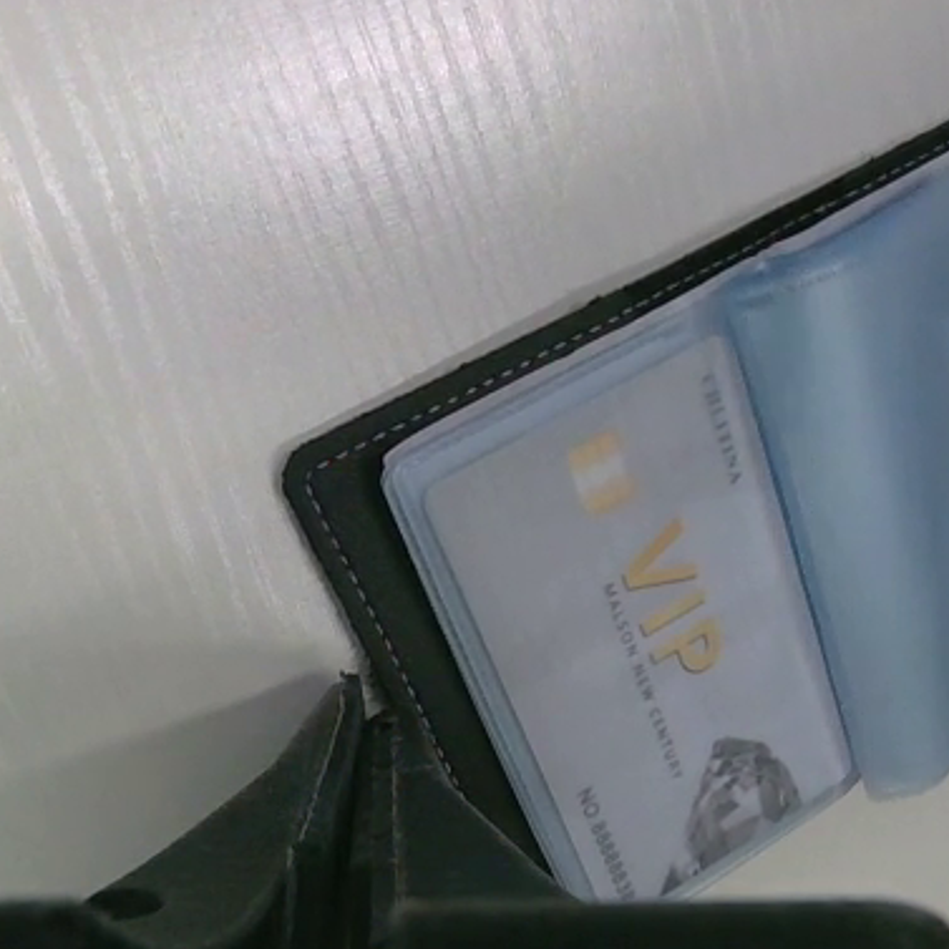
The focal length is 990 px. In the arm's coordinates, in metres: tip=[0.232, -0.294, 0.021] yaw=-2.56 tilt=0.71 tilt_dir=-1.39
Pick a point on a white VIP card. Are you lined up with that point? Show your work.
White VIP card: pixel (590, 519)
Where the gripper would land if lowered straight down: (360, 717)
Gap right in the image ~ 0.033 m
Gap up in the image ~ 0.031 m
Image right, in the arm's axes = (cos(yaw), sin(yaw)) = (cos(-2.56), sin(-2.56)) = (-0.836, -0.549)
Image up, in the arm's axes = (-sin(yaw), cos(yaw)) = (0.549, -0.836)
Move = gap right * image right + gap up * image up = 0.033 * (-0.836, -0.549) + 0.031 * (0.549, -0.836) = (-0.011, -0.044) m
Target = tip + move = (0.232, -0.294) + (-0.011, -0.044) = (0.221, -0.338) m
Length of the move = sqrt((-0.011)**2 + (-0.044)**2) = 0.045 m
Lined up (within 0.02 m)? 0.045 >= 0.02, so no
